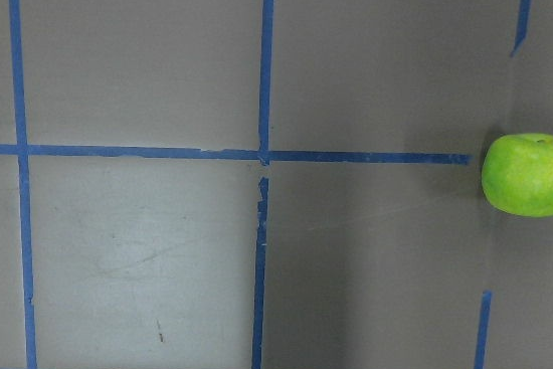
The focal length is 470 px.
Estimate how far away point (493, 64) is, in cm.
44.9
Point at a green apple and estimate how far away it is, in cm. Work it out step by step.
Position in the image: (518, 173)
Endpoints: (518, 134), (518, 214)
Apparent size = 214 - 134 = 80 px
Real size ~ 7.2 cm
Distance from the camera = focal length * real size / apparent size = 470 * 7.2 / 80 = 42.3 cm
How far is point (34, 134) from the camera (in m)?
0.458
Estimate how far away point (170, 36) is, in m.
0.443
